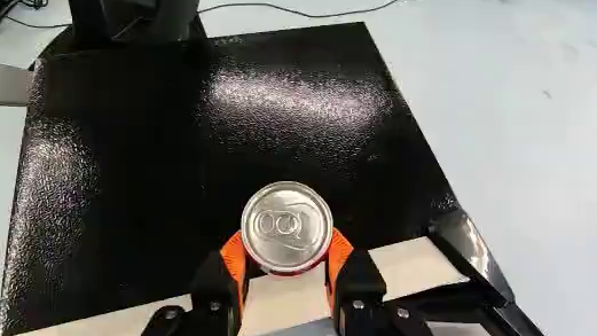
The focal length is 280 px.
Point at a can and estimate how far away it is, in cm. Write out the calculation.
Position in the image: (288, 228)
Edge pixels: (253, 195), (320, 262)
Apparent size = √((320 − 253)² + (262 − 195)²) = 95 px
Real size ≈ 5.8 cm
Depth = focal length × real size ÷ apparent size = 280 × 5.8 ÷ 95 = 17.1 cm
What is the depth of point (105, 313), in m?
0.249
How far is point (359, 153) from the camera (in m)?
0.332
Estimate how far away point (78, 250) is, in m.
0.271
